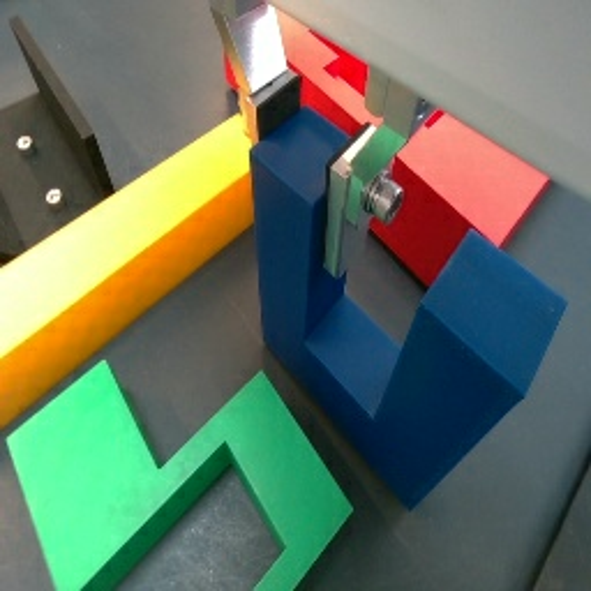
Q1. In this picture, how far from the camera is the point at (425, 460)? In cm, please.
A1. I'd estimate 15.3 cm.

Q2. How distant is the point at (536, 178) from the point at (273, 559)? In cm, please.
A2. Somewhere around 20.4 cm.

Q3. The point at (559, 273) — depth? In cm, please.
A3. It's roughly 24.1 cm from the lens.

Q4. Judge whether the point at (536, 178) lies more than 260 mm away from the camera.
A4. No.

